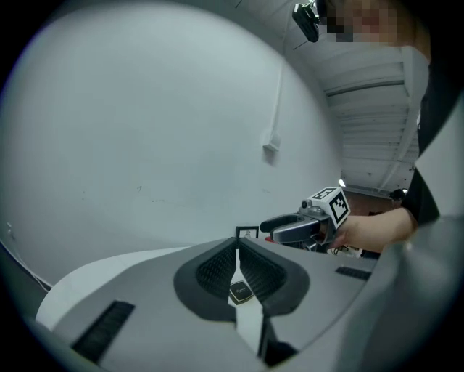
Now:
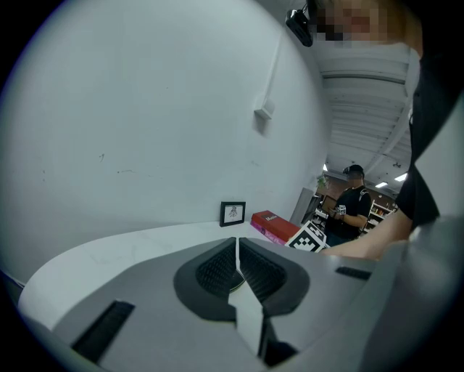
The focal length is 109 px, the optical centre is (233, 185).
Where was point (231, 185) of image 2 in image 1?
[245, 212]
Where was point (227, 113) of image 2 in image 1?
[239, 152]
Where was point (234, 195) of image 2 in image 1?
[248, 221]
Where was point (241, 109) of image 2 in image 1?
[251, 146]
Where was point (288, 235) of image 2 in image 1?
hidden
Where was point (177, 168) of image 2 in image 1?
[199, 198]
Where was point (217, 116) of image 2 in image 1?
[231, 155]
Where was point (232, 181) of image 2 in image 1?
[245, 208]
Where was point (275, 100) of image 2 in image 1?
[281, 132]
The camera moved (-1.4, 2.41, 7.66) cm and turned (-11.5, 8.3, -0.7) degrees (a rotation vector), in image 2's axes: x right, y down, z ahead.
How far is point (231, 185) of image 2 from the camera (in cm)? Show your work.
Match in image 1: (245, 212)
Lens distortion: small
Without the rotation = (245, 212) rotated by (11.5, -8.3, 0.7) degrees = (229, 190)
Parallax in y = 190 - 185 = 5 px, too small to triangulate
Estimated depth: about 49.8 cm
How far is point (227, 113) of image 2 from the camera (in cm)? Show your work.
Match in image 1: (239, 152)
Lens distortion: too large to triangulate
Estimated depth: about 37.2 cm
